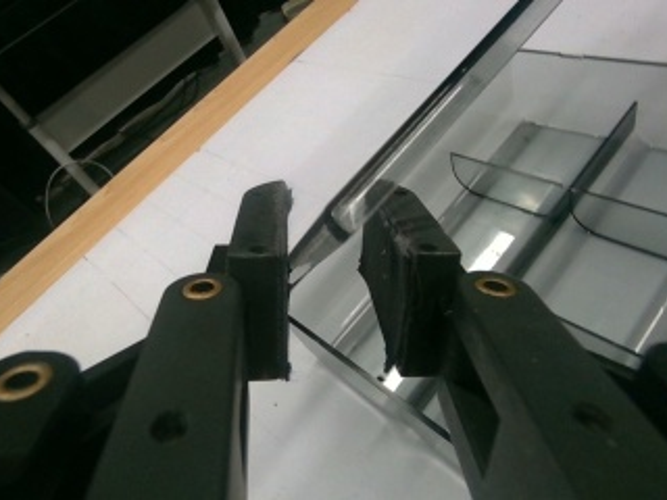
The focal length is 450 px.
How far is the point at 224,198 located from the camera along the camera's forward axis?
310 mm

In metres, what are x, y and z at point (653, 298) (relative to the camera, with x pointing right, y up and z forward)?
(0.126, -0.019, 0.186)

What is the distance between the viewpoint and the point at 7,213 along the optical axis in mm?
1352

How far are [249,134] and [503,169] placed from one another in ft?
0.664

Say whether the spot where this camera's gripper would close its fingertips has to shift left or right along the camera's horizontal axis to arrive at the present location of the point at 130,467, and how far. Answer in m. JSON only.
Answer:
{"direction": "left", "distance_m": 0.018}

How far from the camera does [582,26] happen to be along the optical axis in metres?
0.304

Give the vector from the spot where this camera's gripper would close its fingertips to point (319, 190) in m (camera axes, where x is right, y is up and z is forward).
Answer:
(-0.006, 0.033, 0.178)

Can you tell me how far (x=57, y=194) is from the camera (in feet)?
4.929

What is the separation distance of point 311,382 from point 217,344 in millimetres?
152

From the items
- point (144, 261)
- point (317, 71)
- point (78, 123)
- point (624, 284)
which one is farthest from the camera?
point (78, 123)

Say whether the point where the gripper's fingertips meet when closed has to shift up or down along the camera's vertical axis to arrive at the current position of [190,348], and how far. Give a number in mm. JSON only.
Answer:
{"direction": "down", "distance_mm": 18}

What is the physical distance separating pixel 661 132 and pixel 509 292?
19.6cm

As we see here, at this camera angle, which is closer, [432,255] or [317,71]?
[432,255]

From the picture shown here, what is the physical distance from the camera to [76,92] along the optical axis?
54.35 inches

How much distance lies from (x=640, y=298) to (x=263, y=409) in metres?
0.164

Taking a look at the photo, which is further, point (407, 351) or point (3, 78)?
point (3, 78)

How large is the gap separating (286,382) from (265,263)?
0.145 m

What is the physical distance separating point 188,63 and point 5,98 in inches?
25.25

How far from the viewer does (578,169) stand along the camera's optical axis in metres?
0.233

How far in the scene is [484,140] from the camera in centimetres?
25.5

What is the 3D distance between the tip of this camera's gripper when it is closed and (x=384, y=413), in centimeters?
11.1

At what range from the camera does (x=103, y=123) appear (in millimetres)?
1479

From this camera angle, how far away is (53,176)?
140.3 cm

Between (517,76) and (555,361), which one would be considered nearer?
(555,361)

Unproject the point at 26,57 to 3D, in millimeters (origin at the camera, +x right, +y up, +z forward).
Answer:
(-891, 559, 1244)

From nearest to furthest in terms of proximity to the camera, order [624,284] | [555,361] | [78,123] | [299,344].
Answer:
[555,361] < [624,284] < [299,344] < [78,123]

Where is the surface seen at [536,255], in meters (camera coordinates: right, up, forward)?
(0.090, -0.002, 0.208)
